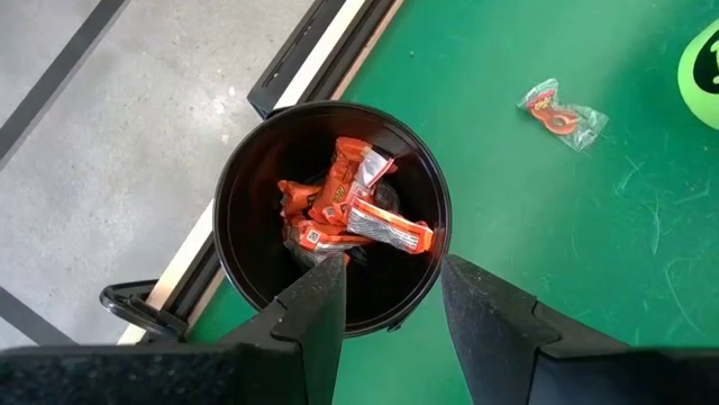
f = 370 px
1. Need depth of the spot at (677, 113) from the camera.
Approx. 34.4cm.
2. what is distance of the spot at (373, 371) to the camera
Approx. 32.7cm.
3. Find the distance between the spot at (644, 249) and the camera.
Approx. 33.2cm.
4. In terms of depth, which comes first from the camera: the spot at (547, 144) or the spot at (1, 264)?
The spot at (547, 144).
5. Tell me which of the spot at (556, 333) and the spot at (664, 182) sits nearer to the lens.
The spot at (556, 333).
